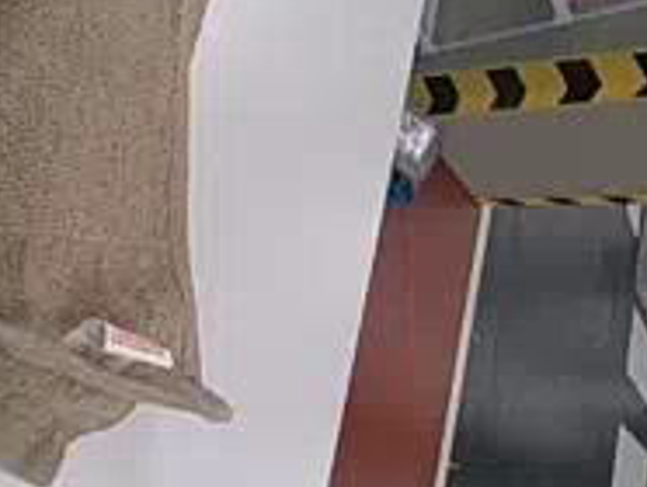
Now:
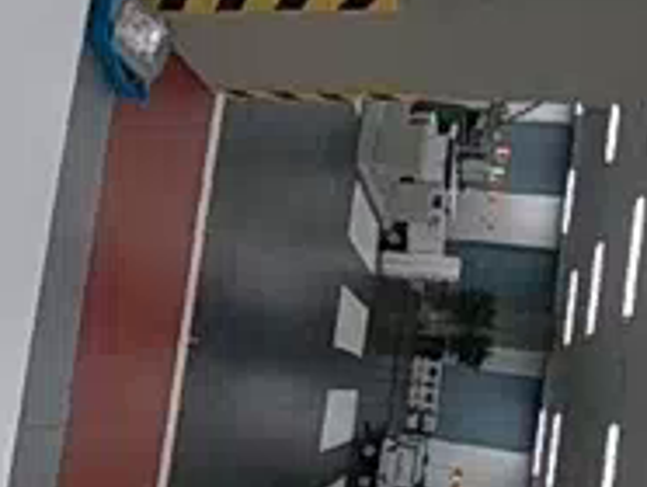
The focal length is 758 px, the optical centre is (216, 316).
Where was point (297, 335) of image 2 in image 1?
[567, 479]
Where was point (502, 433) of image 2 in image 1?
out of view
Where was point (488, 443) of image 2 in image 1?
out of view
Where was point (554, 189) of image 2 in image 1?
out of view
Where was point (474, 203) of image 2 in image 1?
out of view
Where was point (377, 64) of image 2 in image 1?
out of view
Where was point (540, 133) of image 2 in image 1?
out of view
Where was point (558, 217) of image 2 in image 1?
out of view
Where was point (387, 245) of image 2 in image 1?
out of view
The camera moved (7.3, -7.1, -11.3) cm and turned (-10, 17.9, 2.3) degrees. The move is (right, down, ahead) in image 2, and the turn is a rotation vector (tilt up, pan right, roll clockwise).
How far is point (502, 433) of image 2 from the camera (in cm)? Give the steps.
Match in image 1: out of view, so can't triangulate
Depth by eye ≈ 1459.3 cm
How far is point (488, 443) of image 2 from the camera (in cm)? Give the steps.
Match in image 1: out of view, so can't triangulate
Depth by eye ≈ 1464.1 cm
